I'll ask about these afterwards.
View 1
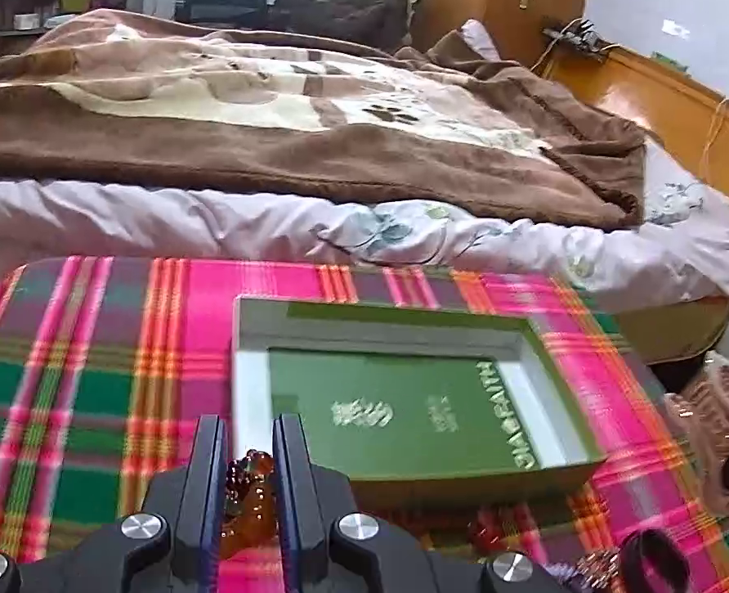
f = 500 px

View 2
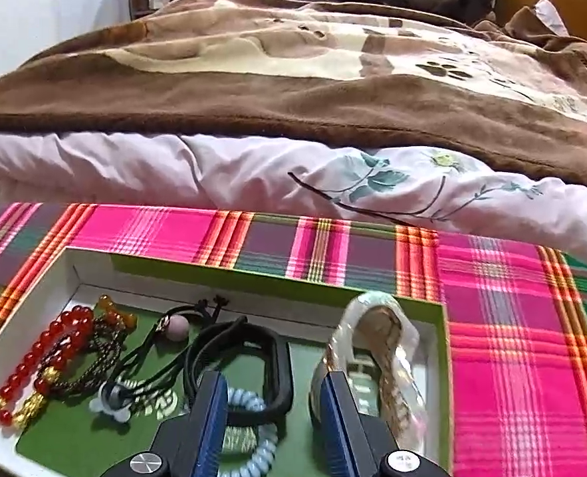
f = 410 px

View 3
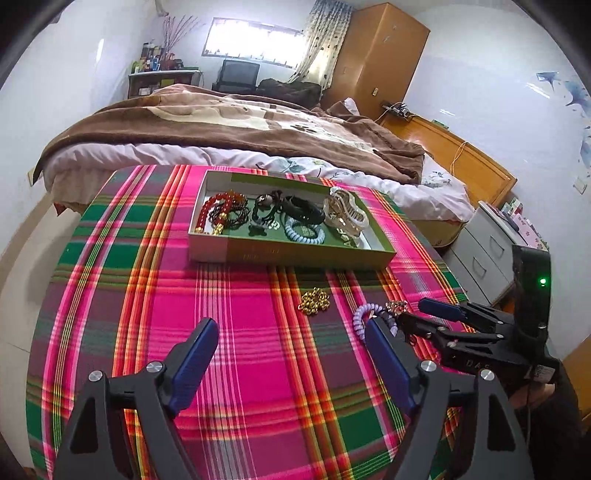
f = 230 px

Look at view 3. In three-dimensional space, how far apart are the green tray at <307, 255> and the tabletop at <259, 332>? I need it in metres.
0.096

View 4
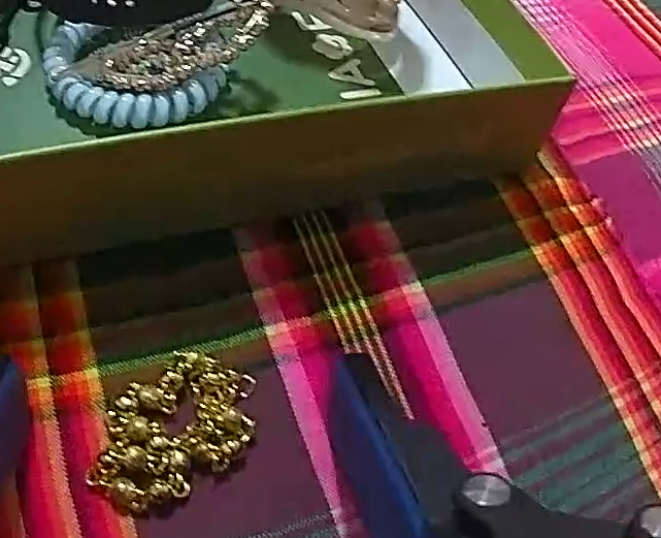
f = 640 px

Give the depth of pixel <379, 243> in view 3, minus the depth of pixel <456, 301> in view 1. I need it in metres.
-0.167

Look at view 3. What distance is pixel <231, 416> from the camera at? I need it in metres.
0.127

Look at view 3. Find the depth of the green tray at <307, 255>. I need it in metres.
0.237

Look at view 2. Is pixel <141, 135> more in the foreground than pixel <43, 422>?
No

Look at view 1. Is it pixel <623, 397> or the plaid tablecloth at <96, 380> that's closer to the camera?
plaid tablecloth at <96, 380>

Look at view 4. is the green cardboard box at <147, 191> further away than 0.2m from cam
No

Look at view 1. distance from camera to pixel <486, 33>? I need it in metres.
1.925

